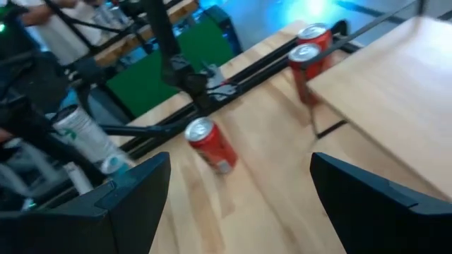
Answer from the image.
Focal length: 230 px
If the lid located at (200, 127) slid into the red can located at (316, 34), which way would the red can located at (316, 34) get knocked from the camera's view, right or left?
right
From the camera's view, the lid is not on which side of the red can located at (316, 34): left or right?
right
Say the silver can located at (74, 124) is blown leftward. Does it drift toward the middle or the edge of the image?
the edge
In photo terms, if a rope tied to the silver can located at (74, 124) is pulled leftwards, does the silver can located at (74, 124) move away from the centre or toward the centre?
away from the centre
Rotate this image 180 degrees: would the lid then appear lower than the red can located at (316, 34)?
no
